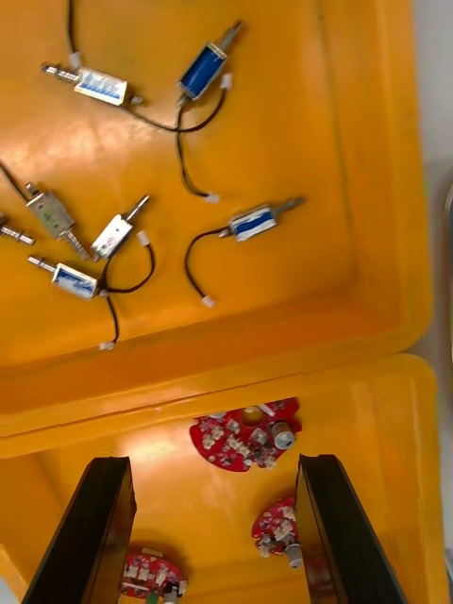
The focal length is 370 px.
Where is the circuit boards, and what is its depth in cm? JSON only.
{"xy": [245, 434], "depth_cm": 30.7}
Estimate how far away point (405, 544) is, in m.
0.32
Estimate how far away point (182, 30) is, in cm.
21.9
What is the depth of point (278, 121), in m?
0.24
